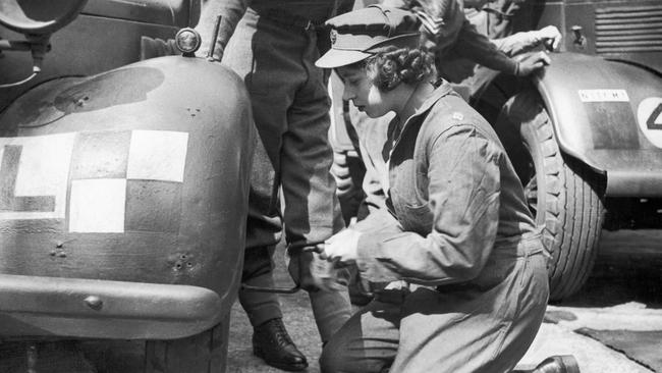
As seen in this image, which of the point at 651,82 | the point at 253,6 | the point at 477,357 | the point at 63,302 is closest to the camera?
the point at 63,302

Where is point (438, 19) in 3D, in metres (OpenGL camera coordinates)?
(0.52, 0.80, -5.08)

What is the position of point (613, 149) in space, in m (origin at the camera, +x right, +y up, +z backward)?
(1.30, 0.17, -4.85)

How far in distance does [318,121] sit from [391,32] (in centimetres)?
91

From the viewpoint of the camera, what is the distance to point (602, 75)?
5160 millimetres

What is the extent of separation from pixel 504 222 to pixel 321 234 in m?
0.99

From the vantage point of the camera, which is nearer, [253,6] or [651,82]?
[253,6]

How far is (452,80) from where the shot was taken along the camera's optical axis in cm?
598

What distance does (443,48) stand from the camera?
5.43m

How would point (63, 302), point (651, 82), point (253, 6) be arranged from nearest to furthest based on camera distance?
point (63, 302) < point (253, 6) < point (651, 82)

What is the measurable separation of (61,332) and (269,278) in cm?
151

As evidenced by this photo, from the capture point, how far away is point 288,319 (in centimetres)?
449

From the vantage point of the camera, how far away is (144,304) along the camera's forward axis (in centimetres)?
240

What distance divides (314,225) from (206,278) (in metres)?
1.34

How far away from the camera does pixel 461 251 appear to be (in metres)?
2.77

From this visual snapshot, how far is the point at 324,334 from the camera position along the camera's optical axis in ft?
12.5

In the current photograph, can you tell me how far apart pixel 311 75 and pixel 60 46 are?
115cm

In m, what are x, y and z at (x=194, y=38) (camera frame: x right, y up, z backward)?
(-0.36, 0.39, -2.80)

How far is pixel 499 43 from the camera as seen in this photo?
5.65 metres

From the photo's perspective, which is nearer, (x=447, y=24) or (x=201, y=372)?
(x=201, y=372)

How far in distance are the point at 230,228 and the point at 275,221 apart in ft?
4.28

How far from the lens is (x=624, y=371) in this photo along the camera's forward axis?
3.87 m

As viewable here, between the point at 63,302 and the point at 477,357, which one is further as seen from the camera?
the point at 477,357
